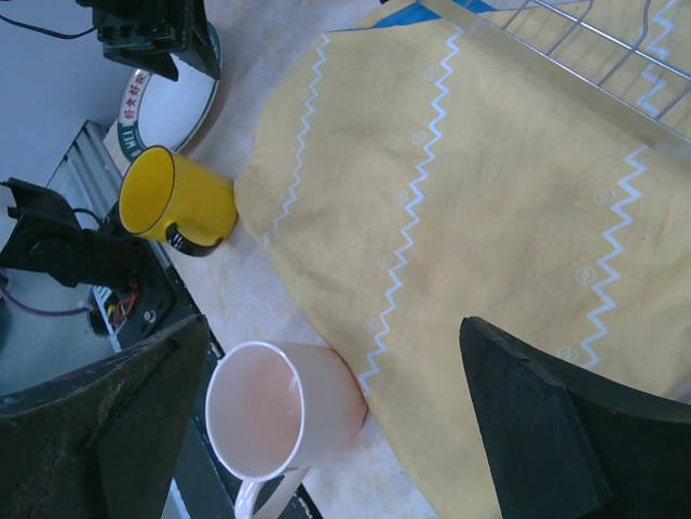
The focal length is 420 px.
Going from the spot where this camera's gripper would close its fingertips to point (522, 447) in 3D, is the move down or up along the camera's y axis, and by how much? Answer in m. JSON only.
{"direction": "down", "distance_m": 0.024}

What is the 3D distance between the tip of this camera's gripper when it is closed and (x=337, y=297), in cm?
19.4

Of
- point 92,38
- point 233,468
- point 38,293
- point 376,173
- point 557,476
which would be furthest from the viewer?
point 38,293

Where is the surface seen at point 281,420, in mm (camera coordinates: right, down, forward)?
(-50, 122, 329)

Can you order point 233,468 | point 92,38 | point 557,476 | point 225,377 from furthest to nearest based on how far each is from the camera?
point 92,38 > point 225,377 > point 233,468 > point 557,476

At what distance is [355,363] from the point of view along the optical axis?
0.317 meters

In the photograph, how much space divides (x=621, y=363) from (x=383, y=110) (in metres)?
0.251

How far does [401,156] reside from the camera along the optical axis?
0.335m

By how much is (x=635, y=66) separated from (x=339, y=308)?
256 mm

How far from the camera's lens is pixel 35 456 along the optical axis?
63mm

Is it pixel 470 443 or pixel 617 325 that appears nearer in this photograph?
pixel 617 325

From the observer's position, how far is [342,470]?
328 millimetres

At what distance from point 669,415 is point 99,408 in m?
0.098

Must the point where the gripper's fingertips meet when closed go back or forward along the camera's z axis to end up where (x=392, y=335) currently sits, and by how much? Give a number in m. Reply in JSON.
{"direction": "forward", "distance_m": 0.166}

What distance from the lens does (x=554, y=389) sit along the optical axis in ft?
0.277

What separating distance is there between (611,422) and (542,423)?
24 mm

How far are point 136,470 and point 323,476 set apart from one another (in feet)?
0.892

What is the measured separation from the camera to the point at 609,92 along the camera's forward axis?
0.266 m

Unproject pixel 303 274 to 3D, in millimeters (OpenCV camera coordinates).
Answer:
(-35, 9, 361)

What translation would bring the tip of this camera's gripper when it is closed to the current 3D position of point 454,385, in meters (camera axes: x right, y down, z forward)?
(0.078, 0.063, 0.139)

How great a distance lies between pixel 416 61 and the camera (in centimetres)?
34.1

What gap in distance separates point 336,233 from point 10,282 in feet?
2.160

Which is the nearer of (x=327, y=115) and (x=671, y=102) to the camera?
(x=671, y=102)

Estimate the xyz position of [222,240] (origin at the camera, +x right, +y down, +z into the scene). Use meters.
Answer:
(-0.126, -0.023, 0.436)

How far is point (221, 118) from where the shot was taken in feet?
1.620

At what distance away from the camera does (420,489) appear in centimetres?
28.5
